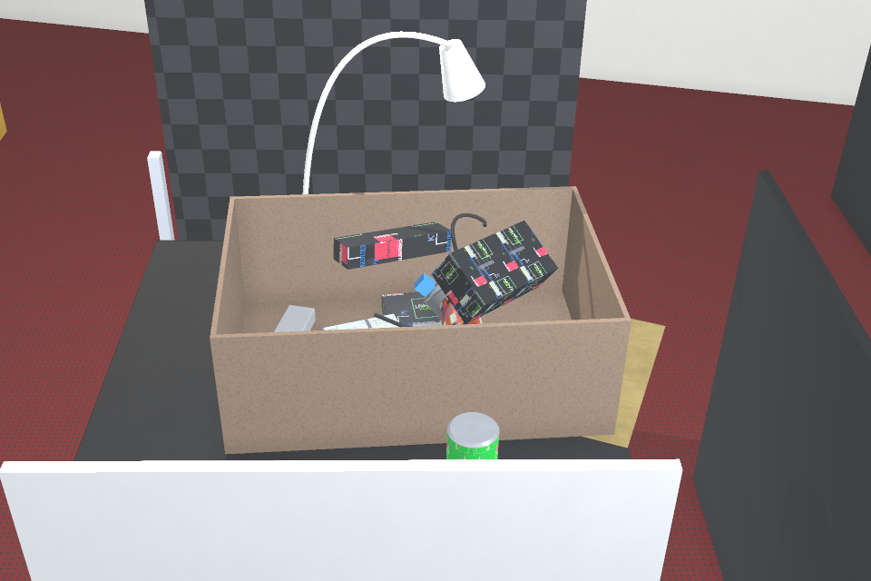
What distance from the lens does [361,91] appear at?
2141 millimetres

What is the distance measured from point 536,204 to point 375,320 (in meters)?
0.357

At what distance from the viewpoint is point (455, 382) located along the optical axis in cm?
154.2

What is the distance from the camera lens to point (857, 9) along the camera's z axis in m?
4.078

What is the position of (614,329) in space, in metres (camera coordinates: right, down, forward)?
(0.260, 0.057, 1.513)

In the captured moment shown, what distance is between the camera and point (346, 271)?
1.883 meters

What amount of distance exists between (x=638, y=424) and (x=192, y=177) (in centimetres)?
126.2

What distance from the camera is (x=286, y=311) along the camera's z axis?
183.3cm

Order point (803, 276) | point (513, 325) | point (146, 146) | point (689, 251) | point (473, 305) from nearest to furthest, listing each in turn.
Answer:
point (513, 325) → point (473, 305) → point (803, 276) → point (689, 251) → point (146, 146)

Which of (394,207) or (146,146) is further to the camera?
(146,146)

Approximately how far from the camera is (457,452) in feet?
4.802

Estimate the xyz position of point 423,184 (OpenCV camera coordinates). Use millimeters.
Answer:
(-27, -229, 2268)

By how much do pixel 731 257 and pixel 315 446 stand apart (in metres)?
2.093

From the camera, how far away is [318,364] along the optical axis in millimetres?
1500

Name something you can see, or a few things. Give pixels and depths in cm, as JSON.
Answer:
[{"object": "box", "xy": [494, 270], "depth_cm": 161.2}]

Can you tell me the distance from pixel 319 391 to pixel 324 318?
1.160 ft

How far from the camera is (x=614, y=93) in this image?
435.6 cm

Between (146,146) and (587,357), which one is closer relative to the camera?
(587,357)
